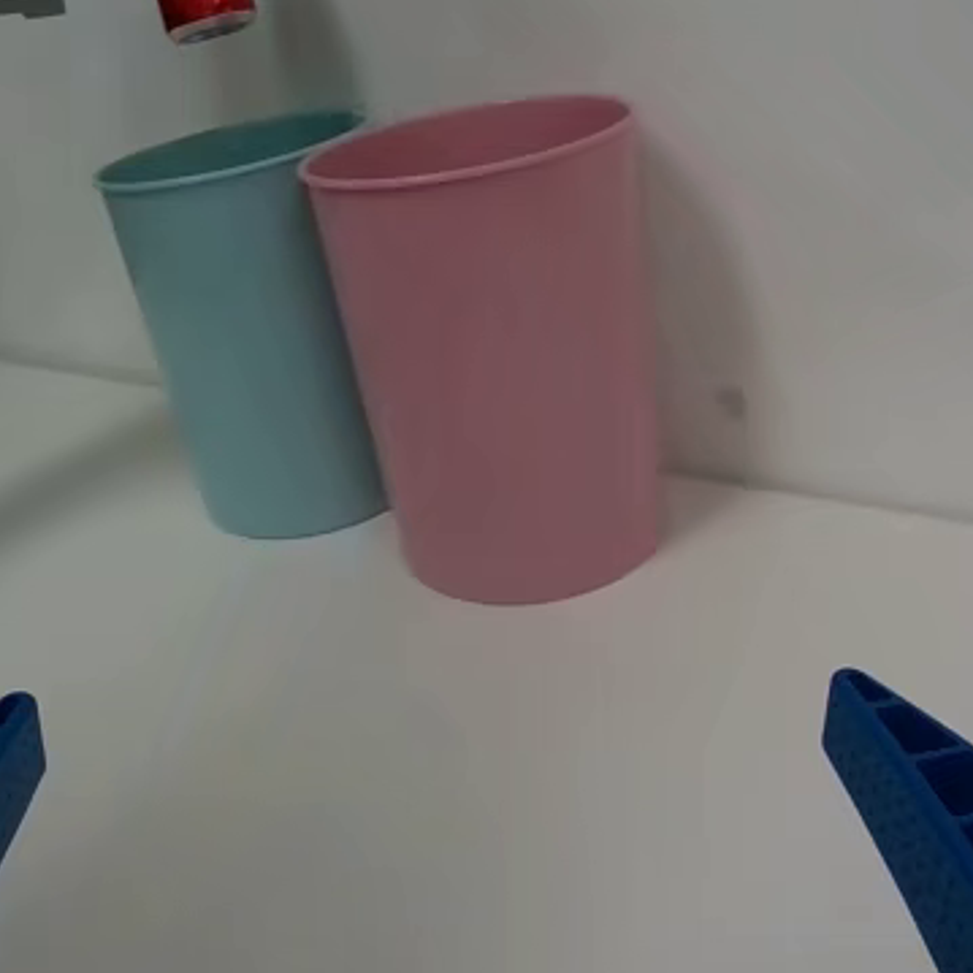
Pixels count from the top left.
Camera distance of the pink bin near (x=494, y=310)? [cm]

46.2 cm.

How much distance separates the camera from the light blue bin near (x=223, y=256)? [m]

0.554 m, roughly.

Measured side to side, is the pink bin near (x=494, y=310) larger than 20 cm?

no

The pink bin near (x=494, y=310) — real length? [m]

Roughly 0.265 m at its longest.

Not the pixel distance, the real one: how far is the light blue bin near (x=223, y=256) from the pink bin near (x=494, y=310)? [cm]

I'd say 16.7 cm.

